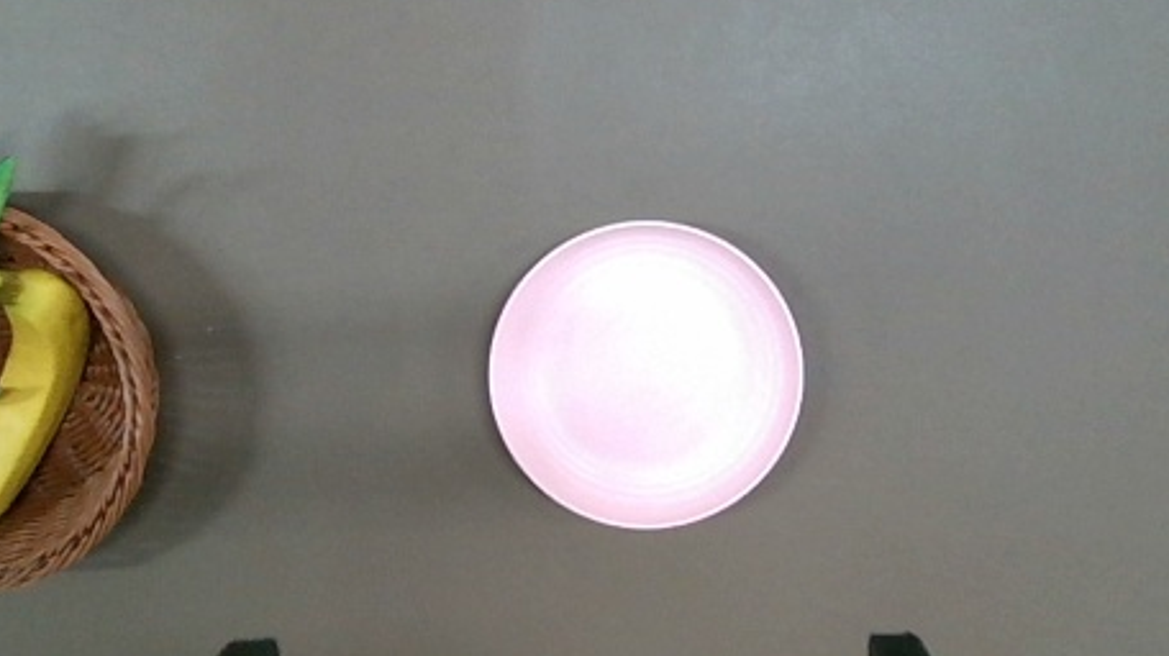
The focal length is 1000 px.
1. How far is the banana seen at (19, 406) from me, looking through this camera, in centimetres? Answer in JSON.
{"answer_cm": 59.8}
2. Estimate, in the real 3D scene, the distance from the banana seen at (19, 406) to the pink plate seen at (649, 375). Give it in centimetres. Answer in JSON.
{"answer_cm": 38.6}
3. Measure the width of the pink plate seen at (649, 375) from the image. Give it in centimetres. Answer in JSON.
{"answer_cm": 19.7}
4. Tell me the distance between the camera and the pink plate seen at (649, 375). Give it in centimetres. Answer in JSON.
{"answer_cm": 63.3}
